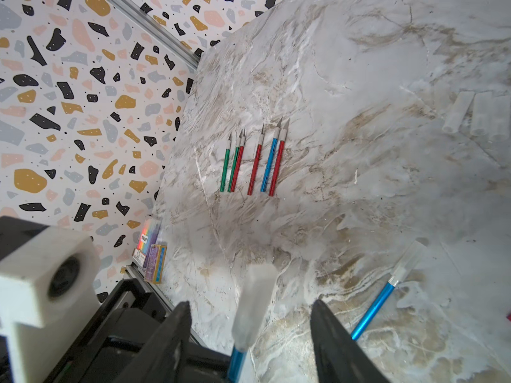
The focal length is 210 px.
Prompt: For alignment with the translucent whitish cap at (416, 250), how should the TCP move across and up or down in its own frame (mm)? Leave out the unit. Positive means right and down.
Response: (161, 56)

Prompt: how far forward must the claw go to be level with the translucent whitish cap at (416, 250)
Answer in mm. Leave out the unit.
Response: 103

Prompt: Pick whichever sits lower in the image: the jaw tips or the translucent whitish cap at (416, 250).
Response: the jaw tips

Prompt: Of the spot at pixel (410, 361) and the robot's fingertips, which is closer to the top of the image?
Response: the robot's fingertips

